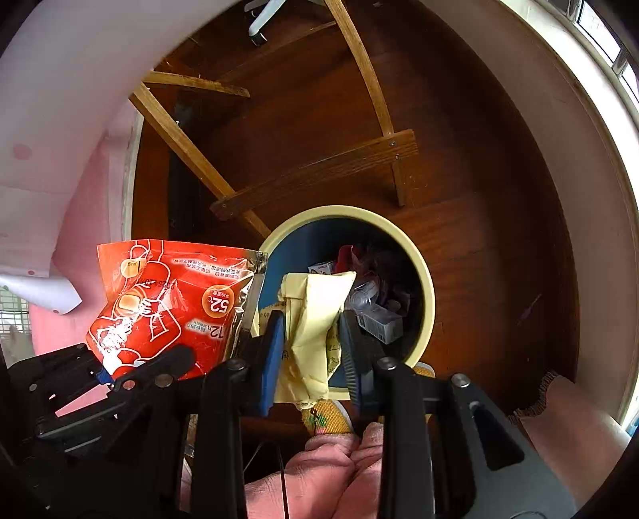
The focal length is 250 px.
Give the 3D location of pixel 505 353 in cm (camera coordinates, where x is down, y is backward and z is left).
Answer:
(24.2, -41.4, -46.0)

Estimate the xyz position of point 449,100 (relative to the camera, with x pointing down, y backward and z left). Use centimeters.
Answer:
(-42.1, -50.9, -38.0)

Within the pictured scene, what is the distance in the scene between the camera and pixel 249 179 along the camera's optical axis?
2.464 feet

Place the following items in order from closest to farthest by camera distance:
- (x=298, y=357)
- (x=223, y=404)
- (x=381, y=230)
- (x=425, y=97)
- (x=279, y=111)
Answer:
1. (x=223, y=404)
2. (x=298, y=357)
3. (x=381, y=230)
4. (x=425, y=97)
5. (x=279, y=111)

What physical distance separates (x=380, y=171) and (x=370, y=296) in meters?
0.329

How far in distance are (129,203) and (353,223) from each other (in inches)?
20.34

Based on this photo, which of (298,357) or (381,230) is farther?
(381,230)

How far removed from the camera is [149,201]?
576 mm

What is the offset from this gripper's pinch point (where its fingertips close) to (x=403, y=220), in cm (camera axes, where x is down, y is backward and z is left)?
(-11.0, -41.3, -21.2)

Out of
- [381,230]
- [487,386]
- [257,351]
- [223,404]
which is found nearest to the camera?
[223,404]

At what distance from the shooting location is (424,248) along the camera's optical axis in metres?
0.519

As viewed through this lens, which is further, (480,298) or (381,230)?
(480,298)

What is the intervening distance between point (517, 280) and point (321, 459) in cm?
58.3

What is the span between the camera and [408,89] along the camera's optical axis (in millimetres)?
556

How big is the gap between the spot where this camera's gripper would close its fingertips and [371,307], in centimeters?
29.6

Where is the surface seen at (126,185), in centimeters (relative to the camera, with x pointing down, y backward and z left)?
(-16.2, -45.2, 45.1)

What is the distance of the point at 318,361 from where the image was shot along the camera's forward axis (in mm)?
115

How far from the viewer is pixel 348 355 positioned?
0.304ft

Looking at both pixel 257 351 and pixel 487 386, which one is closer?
pixel 257 351

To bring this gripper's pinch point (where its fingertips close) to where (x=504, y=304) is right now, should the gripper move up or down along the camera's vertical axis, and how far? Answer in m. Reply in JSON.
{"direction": "down", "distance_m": 0.085}

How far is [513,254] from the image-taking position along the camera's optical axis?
0.430 metres

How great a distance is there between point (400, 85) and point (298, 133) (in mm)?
349

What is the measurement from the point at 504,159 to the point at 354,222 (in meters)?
0.479

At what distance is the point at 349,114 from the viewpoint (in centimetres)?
63.6

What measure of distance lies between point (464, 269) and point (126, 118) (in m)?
0.922

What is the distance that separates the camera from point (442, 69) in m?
0.515

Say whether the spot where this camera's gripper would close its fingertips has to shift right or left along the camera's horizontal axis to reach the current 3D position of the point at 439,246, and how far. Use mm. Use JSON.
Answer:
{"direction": "right", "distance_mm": 288}
